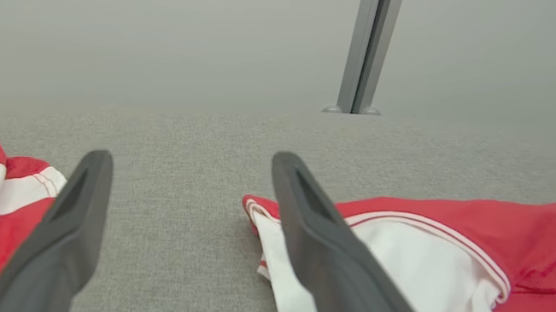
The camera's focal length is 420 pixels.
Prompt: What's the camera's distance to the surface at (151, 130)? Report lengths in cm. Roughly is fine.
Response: 38cm

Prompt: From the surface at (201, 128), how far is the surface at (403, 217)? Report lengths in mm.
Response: 207mm

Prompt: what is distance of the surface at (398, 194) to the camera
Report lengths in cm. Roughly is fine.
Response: 34cm

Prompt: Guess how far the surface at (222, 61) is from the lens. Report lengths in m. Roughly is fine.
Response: 0.72m

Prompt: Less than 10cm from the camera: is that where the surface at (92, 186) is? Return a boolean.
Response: true

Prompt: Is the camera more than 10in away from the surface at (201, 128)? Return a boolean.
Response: true

